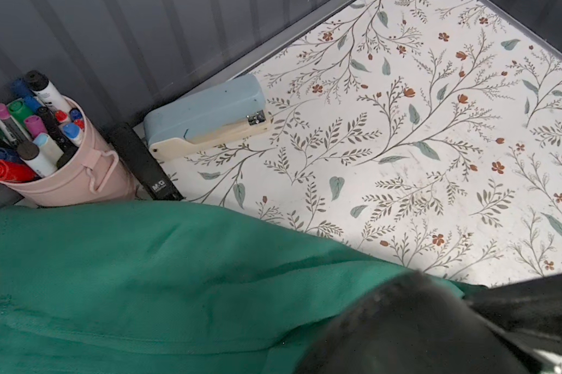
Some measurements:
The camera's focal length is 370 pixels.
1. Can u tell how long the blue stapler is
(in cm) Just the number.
14.2
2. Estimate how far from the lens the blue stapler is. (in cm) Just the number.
42.8
